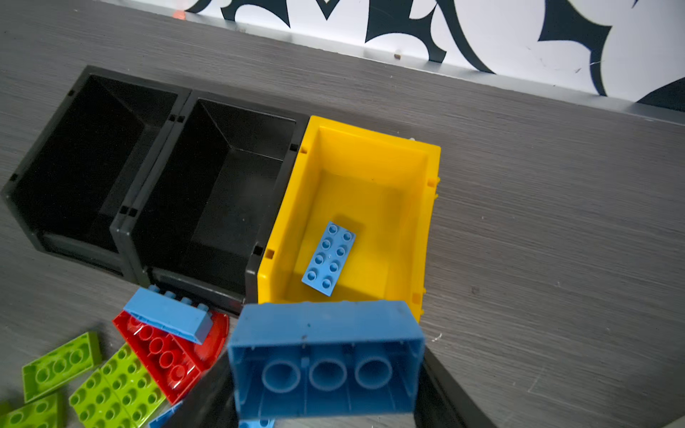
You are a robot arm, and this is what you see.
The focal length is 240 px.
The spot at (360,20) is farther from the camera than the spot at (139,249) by 12.8 cm.
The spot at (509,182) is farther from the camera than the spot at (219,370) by 21.9 cm.
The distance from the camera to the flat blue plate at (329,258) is 23.9 cm.
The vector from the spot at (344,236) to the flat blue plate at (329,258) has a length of 2.5 cm.
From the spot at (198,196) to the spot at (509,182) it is 36.1 cm.
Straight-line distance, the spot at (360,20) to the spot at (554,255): 36.5 cm.
